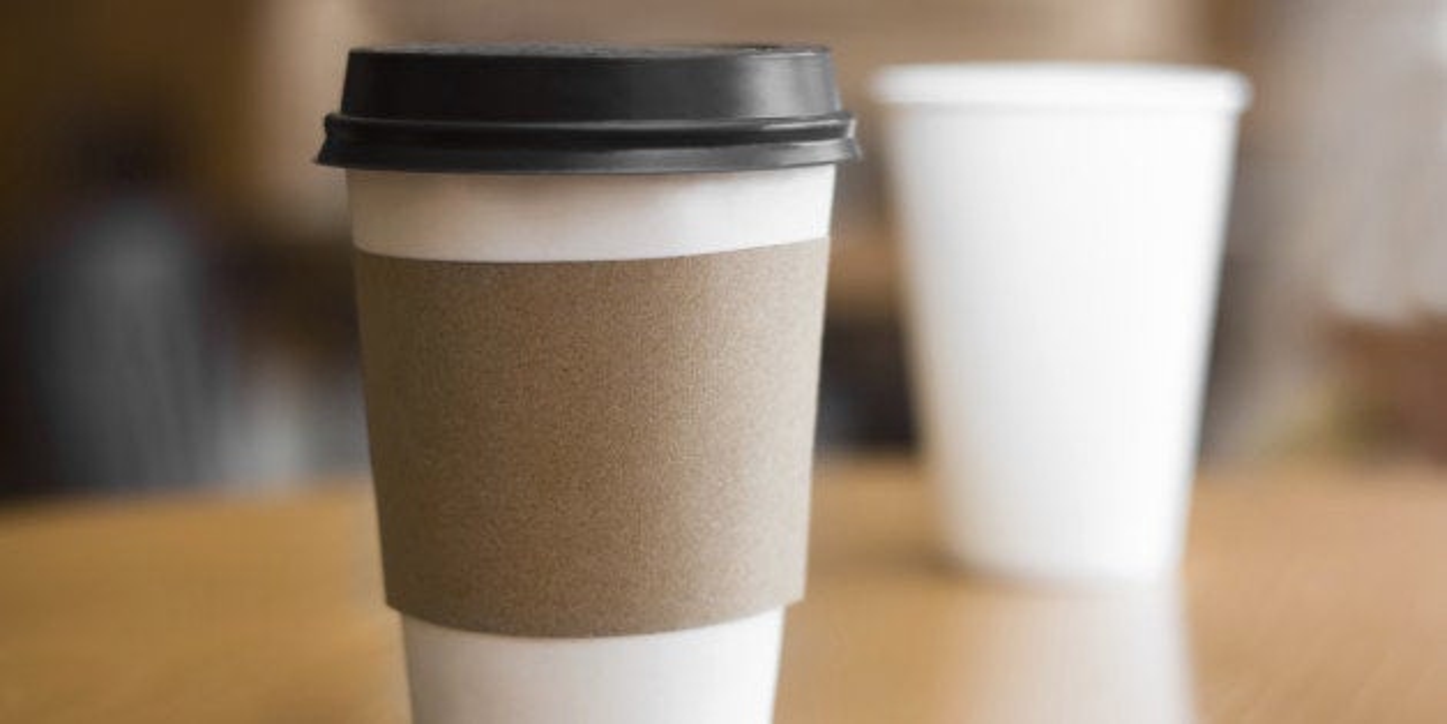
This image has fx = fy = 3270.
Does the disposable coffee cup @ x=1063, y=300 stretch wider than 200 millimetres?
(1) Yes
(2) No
(2) No
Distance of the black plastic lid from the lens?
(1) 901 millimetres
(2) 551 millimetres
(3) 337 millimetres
(2) 551 millimetres
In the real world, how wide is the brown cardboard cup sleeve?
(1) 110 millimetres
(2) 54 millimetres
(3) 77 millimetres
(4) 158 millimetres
(3) 77 millimetres
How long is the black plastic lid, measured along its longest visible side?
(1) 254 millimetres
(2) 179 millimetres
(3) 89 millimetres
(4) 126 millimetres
(3) 89 millimetres
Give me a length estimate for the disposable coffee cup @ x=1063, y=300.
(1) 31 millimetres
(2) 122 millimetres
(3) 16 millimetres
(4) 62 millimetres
(2) 122 millimetres
